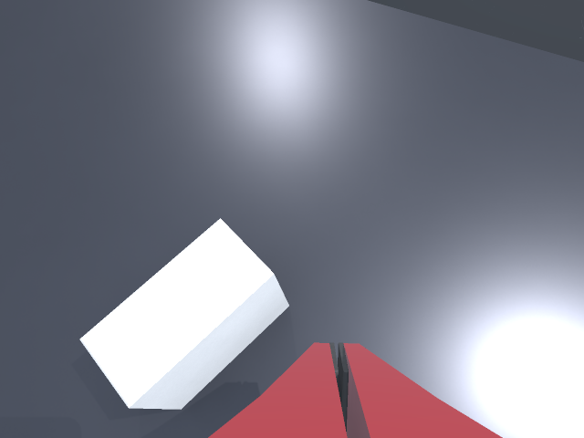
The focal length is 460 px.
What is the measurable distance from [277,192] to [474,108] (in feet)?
0.37

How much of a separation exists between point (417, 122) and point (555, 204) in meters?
0.08

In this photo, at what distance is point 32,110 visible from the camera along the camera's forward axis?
0.869ft

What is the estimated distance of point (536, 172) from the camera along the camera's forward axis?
0.721 ft

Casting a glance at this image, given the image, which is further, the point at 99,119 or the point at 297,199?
the point at 99,119

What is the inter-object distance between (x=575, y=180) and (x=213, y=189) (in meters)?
0.18

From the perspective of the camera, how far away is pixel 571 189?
21.4 cm

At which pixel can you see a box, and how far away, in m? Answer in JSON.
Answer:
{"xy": [186, 322], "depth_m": 0.154}

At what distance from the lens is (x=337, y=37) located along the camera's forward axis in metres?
0.26

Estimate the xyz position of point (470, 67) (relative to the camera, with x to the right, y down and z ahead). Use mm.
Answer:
(97, -83, 247)

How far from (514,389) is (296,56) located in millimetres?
200

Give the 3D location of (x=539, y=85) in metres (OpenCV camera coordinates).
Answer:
(0.131, -0.070, 0.239)

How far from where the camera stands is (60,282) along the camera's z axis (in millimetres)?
222

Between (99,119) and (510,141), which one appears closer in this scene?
(510,141)

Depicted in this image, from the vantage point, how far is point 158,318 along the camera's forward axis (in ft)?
0.51

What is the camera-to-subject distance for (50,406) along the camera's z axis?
200 mm

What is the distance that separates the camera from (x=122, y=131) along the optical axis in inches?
9.96
